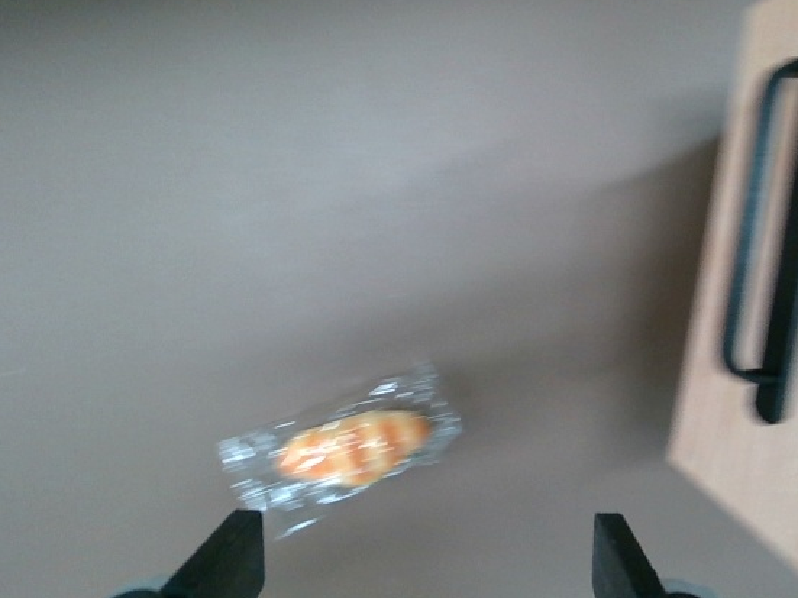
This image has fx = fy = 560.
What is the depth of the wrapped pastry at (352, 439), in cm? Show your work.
Real size ≈ 20.7 cm
Endpoints: (238, 497), (442, 394)
Size in the image = √((442 - 238)² + (497 - 394)²) = 229 px
Distance from the camera = focal length × real size / size in the image = 560 × 20.7 / 229 = 50.6 cm
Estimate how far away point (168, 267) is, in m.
0.480
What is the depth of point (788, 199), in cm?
32.2
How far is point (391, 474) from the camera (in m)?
0.516
